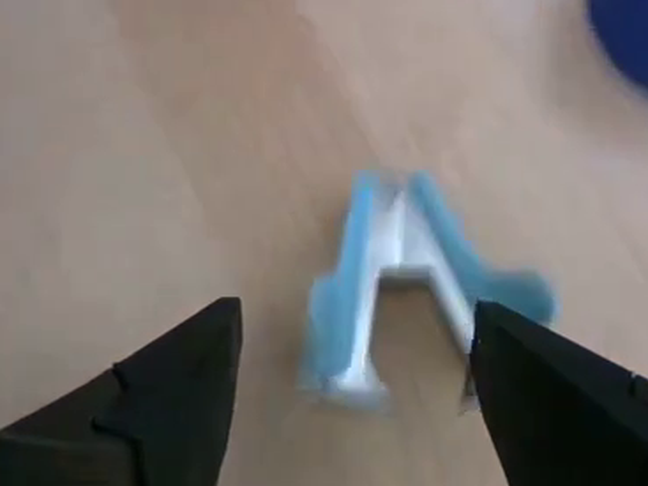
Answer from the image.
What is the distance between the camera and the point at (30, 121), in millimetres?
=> 139 millimeters
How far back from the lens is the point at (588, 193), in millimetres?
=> 150 millimeters
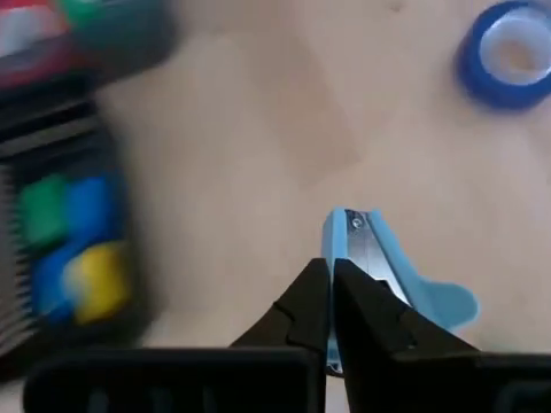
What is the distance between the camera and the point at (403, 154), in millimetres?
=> 222 millimeters
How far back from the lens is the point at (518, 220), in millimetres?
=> 207 millimeters
